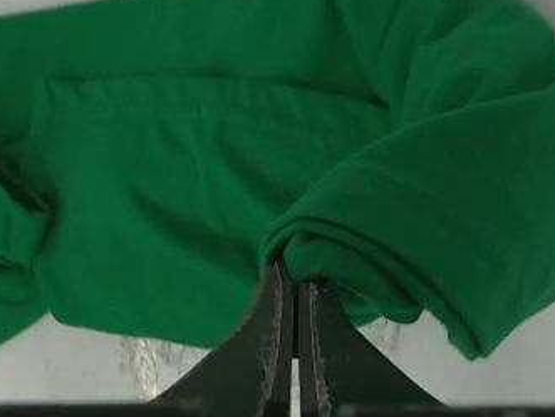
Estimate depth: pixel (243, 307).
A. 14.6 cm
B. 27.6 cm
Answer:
B
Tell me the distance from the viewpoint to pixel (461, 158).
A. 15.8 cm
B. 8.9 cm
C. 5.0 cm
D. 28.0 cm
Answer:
A
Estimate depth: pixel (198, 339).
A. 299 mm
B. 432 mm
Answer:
A
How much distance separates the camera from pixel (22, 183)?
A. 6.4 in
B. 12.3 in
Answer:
B
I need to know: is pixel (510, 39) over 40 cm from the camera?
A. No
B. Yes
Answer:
A
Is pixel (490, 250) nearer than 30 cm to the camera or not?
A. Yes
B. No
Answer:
A
